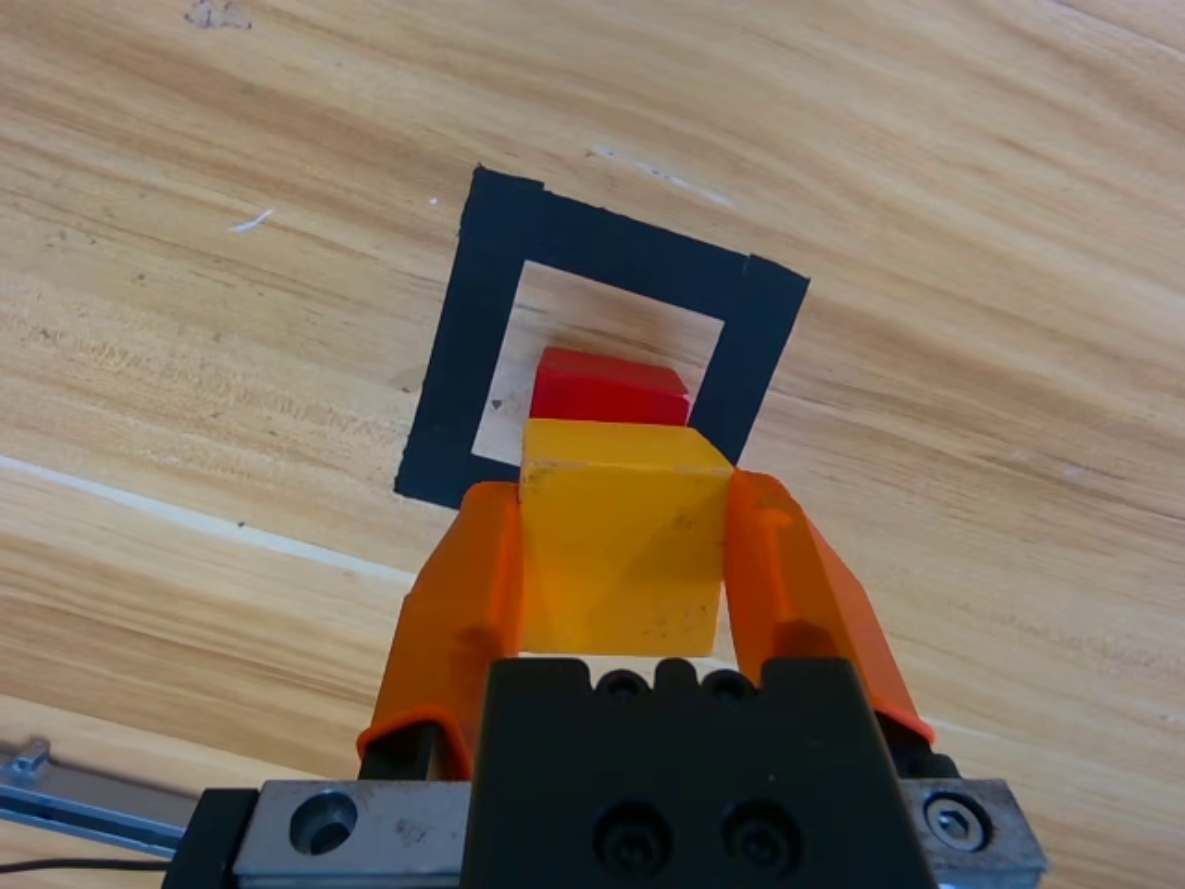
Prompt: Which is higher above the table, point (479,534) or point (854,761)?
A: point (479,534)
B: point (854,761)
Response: B: point (854,761)

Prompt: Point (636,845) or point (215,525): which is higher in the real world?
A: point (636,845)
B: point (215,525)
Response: A: point (636,845)

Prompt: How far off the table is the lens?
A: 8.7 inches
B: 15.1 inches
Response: A: 8.7 inches

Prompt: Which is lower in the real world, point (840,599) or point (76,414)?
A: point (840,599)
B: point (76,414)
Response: B: point (76,414)

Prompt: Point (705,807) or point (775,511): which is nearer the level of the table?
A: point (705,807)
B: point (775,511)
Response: B: point (775,511)

